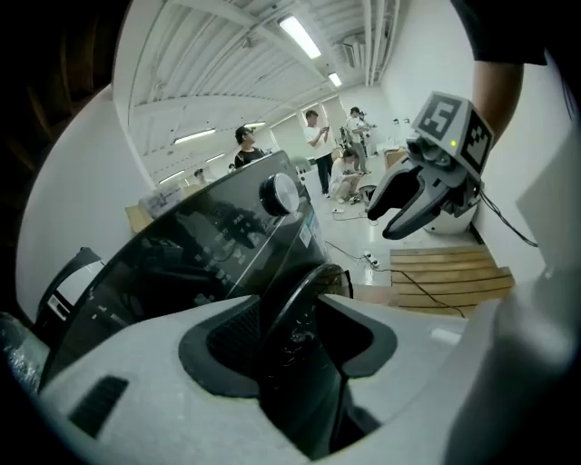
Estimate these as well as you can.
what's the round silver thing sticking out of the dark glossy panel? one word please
knob
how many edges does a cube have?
twelve edges
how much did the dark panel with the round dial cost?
can't tell from the photo
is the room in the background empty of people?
no, there are several people back there.
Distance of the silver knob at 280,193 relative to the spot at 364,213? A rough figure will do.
6 feet or so.
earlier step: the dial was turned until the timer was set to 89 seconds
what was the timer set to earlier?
89 seconds
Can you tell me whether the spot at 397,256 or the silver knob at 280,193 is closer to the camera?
The silver knob at 280,193 is closer to the camera.
